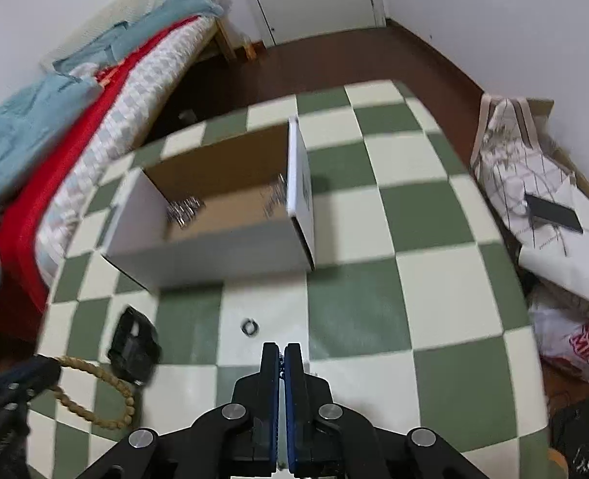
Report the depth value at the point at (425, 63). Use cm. approximately 128.4 cm
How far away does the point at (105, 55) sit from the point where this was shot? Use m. approximately 1.437 m
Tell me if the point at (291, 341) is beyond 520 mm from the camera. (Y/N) N
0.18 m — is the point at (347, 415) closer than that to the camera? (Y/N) Y
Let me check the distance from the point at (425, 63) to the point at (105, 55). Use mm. approximately 1964 mm
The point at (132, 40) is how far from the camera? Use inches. approximately 52.3 in
